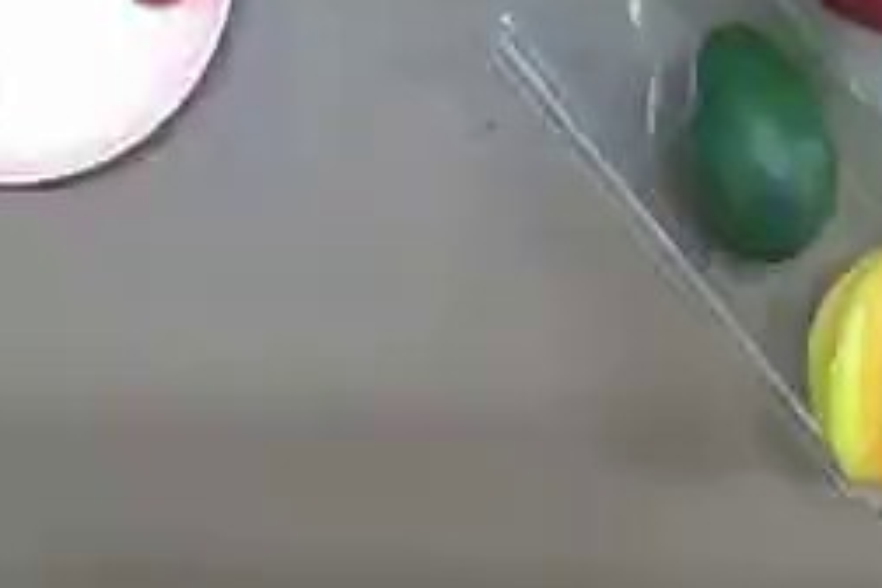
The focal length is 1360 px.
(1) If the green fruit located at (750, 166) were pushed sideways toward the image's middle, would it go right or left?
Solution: Left.
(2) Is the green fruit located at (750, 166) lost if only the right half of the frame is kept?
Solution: No.
